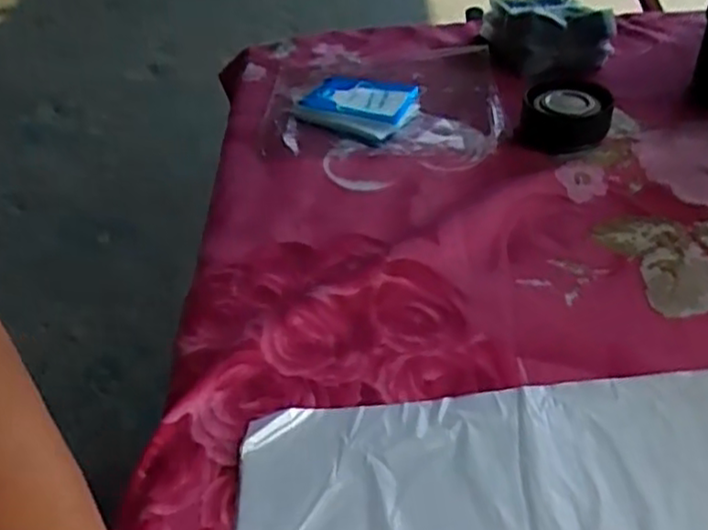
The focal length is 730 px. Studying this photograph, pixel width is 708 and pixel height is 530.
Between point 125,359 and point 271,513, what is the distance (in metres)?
0.84

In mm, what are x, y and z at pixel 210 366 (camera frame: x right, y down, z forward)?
(-81, 58, 412)

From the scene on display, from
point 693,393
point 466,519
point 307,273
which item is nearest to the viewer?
point 466,519

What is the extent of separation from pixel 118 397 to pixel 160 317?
161 millimetres

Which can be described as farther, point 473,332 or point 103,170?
point 103,170

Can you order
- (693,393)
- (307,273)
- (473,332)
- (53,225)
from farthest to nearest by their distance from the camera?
(53,225) > (307,273) > (473,332) > (693,393)

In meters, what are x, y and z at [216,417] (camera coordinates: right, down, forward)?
(-0.075, 0.083, 0.396)

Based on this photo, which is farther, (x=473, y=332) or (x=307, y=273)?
(x=307, y=273)

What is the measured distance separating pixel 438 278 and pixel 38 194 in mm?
1318

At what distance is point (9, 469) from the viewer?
28.0 cm

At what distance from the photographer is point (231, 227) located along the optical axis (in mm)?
526

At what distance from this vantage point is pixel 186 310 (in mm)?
466

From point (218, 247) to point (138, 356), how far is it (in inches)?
26.38

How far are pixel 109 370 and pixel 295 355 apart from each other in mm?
788

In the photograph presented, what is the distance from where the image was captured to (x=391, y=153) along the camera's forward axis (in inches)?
22.09

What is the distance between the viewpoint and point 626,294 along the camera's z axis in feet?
1.43

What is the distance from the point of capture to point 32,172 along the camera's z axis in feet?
5.15

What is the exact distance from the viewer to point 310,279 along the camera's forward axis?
46.6 centimetres

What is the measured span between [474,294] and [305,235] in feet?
0.41

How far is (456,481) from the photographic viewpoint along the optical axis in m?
0.35

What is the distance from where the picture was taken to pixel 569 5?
1.985ft

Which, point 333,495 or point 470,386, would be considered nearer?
point 333,495

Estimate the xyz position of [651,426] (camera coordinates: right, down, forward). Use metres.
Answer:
(0.149, 0.081, 0.364)
